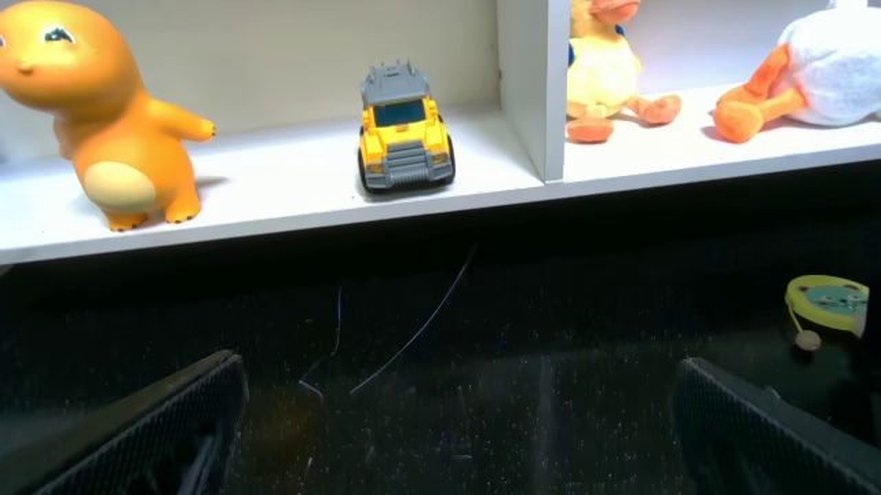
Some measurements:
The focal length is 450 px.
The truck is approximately 5.4cm in width.
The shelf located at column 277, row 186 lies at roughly 33.5cm from the camera.
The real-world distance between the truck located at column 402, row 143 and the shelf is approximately 11.4cm.
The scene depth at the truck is 27.9cm.
